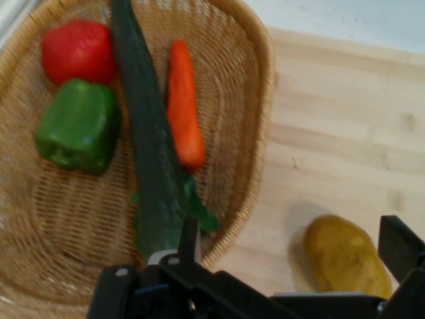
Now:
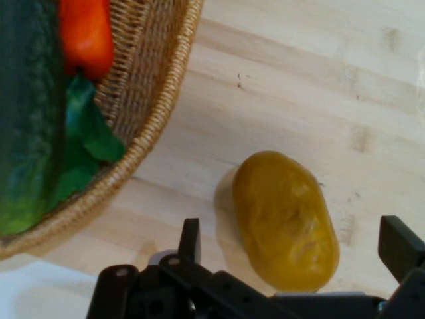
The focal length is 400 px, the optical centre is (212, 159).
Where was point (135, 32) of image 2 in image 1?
[214, 136]
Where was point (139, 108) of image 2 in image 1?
[225, 191]
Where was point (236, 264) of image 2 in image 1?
hidden
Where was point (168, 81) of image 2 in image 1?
[253, 172]
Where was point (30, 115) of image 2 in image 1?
[171, 204]
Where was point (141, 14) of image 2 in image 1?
[217, 123]
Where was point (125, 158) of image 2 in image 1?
[232, 226]
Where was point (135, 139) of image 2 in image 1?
[237, 213]
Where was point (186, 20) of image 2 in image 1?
[260, 130]
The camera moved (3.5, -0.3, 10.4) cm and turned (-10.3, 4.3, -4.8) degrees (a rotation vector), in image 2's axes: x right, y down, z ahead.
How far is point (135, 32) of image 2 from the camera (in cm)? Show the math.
Match in image 1: (214, 136)
Lens distortion: small
Corrected for the turn = (214, 136) rotated by (10.3, -4.3, 4.8) degrees = (189, 61)
Parallax in x = 189 - 135 = 54 px
Pixels from centre = 189 - 212 = -23 px
Depth = (focal length × move right - pixels from centre × move ahead) / parallax = (400 × 3.5 - (-23) × 10.4) / 54 = (1400 - (-239.2)) / 54 = 1639.2 / 54 = 30.4 cm
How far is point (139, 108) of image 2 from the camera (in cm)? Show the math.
Match in image 1: (225, 191)
Lens distortion: small
Corrected for the turn = (225, 191) rotated by (10.3, -4.3, 4.8) degrees = (195, 119)
Parallax in x = 195 - 139 = 56 px
Pixels from centre = 195 - 212 = -17 px
Depth = (focal length × move right - pixels from centre × move ahead) / parallax = (400 × 3.5 - (-17) × 10.4) / 56 = (1400 - (-176.8)) / 56 = 1576.8 / 56 = 28.2 cm
